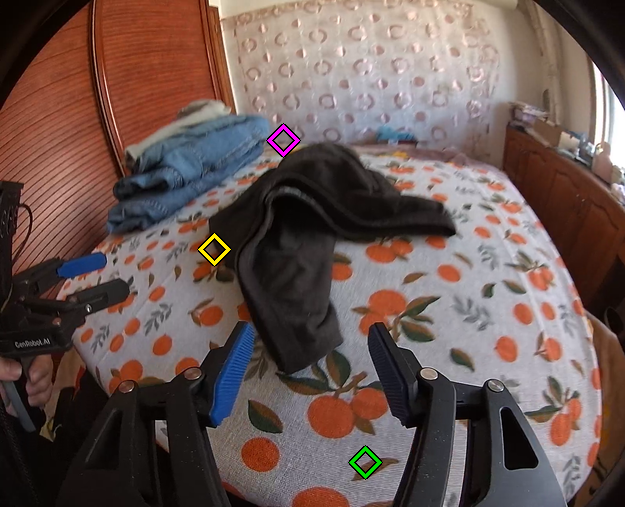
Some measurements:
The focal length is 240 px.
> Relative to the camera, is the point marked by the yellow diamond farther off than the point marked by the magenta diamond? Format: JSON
{"result": false}
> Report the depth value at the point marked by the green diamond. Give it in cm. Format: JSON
{"result_cm": 9.0}
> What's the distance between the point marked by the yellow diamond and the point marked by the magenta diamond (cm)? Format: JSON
{"result_cm": 212.2}
